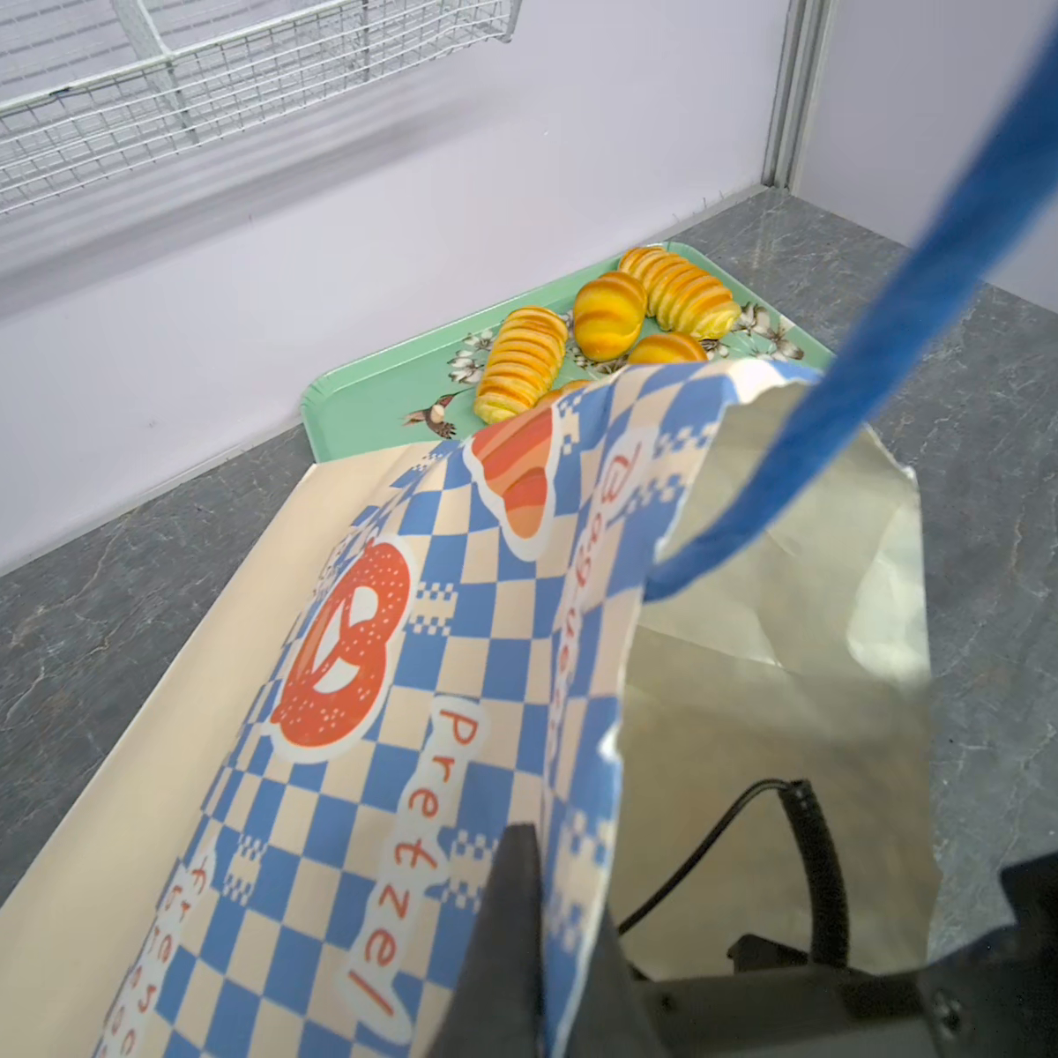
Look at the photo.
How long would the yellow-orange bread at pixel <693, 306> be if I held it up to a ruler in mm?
134 millimetres.
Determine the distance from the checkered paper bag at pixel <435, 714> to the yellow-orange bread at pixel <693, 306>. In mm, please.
516 millimetres.
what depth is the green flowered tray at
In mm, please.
583 millimetres.
